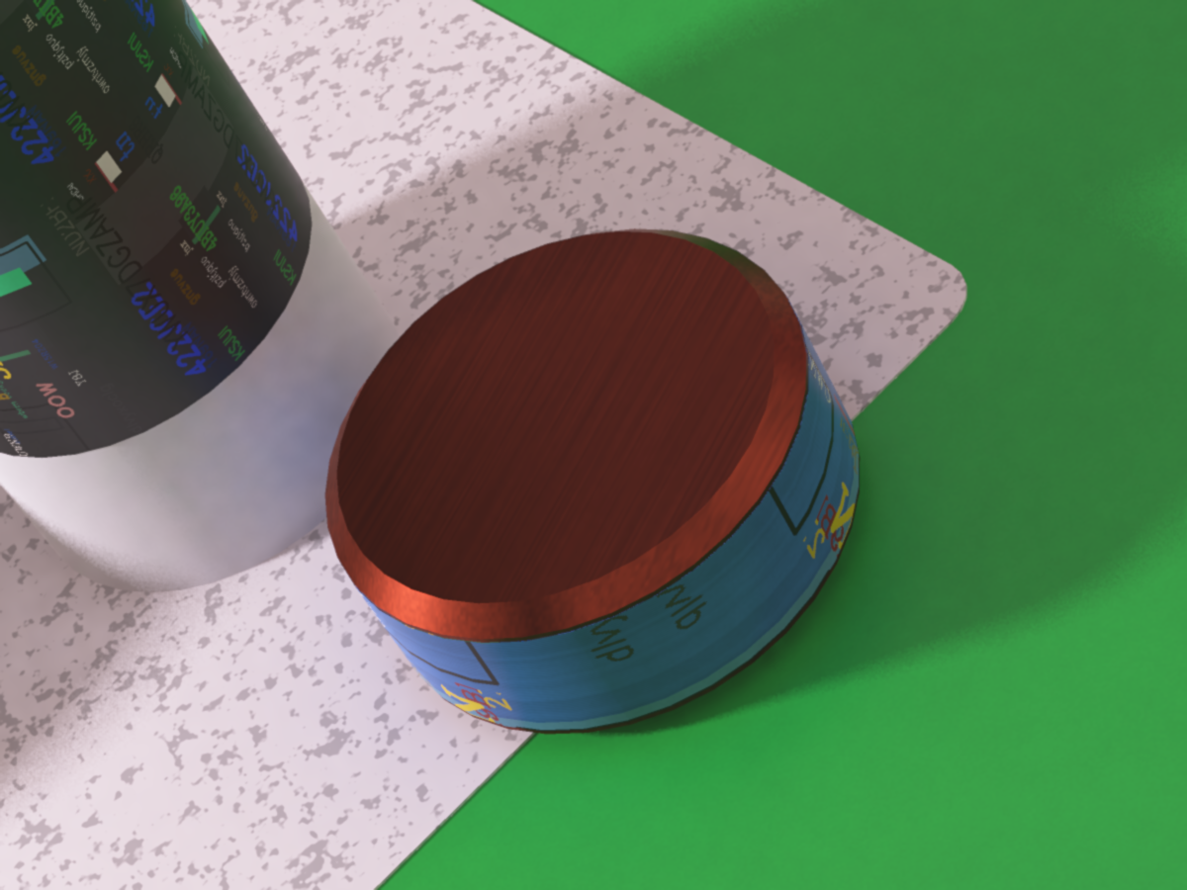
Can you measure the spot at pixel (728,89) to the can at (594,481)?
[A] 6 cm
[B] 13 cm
B
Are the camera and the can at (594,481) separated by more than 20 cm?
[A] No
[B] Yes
B
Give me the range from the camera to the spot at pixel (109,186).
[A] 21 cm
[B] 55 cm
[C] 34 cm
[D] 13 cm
B
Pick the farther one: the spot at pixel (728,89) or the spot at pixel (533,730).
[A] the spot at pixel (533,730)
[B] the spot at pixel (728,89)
B
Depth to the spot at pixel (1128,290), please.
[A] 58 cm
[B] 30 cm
A
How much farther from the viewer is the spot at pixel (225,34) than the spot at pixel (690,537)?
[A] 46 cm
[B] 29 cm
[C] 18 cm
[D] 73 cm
C
